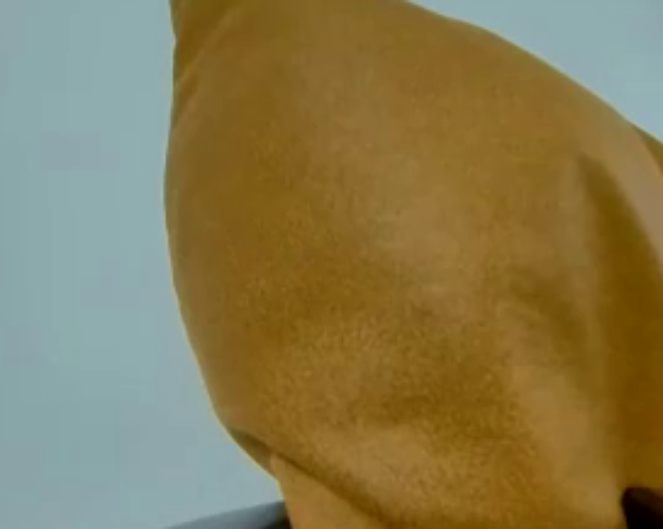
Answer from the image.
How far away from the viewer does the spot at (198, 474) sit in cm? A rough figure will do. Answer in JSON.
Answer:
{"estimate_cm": 30}
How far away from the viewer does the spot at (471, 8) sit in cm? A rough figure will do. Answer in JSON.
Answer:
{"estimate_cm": 42}
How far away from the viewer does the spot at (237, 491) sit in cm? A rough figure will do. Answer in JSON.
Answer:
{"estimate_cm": 31}
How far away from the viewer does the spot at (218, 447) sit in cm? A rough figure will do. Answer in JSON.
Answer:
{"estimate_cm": 31}
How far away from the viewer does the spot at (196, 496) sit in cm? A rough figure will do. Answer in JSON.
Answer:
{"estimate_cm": 30}
